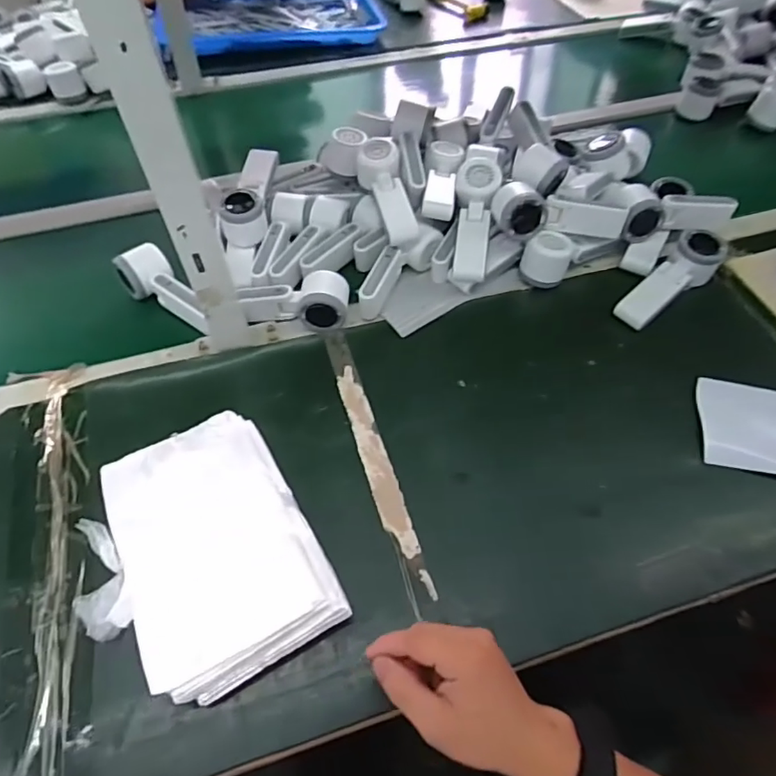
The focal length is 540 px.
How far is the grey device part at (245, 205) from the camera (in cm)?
74.3
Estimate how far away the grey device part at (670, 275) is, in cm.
67.8
